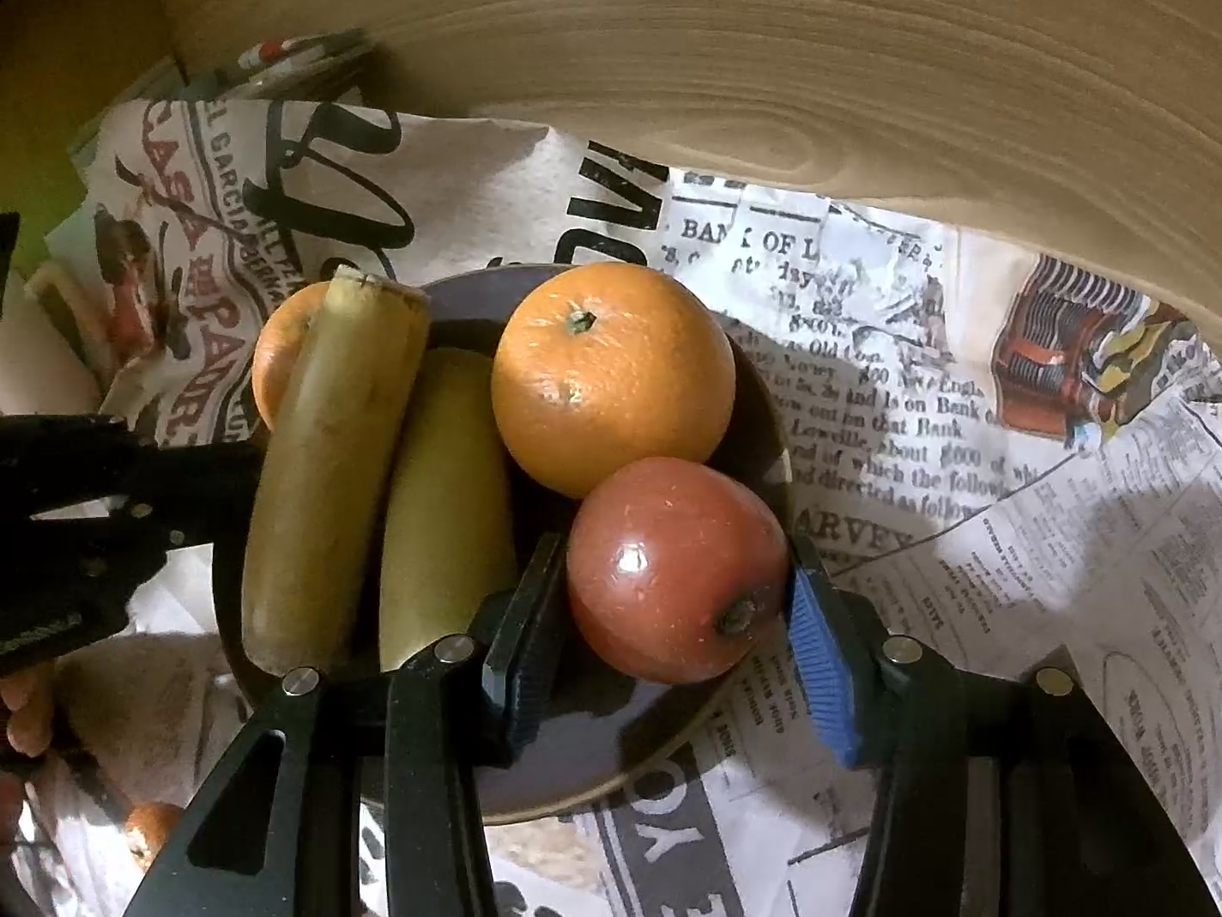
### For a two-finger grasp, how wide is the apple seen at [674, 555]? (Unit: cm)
Around 4.4 cm across.

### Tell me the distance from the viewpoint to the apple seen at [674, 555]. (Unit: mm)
About 92 mm from the camera.

